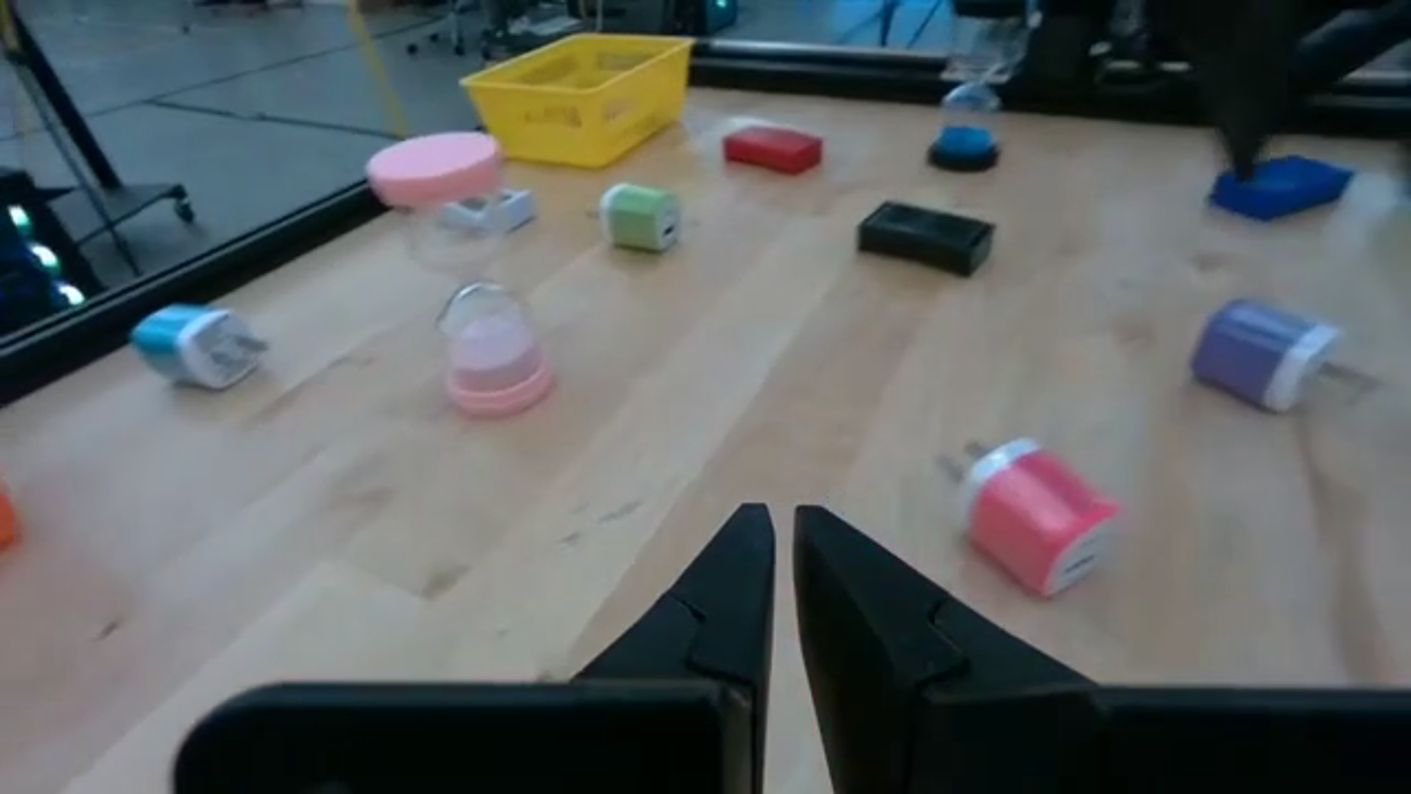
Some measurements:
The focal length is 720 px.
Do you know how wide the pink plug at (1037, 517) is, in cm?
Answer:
4.2 cm
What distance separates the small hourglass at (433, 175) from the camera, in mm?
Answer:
226 mm
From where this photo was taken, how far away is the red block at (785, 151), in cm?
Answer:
46.2 cm
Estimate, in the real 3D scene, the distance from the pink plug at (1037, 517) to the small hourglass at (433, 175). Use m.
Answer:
0.208 m
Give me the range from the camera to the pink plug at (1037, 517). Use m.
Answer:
0.194 m
